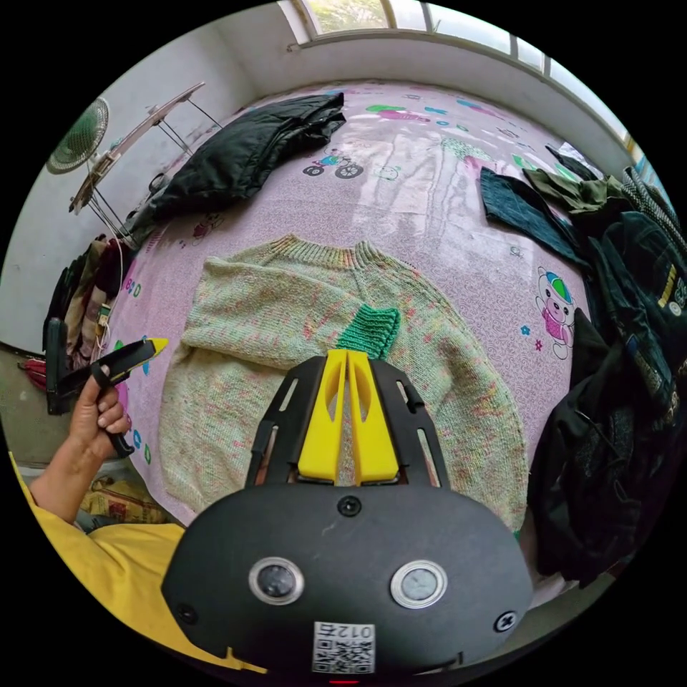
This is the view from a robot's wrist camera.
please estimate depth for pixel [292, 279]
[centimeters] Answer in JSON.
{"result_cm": 23.4}
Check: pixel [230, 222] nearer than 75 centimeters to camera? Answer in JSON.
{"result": true}
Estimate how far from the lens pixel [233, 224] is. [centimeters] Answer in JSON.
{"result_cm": 32.3}
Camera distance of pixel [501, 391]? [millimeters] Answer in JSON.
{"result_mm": 179}
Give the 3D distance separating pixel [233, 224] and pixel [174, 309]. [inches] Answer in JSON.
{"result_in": 8.2}
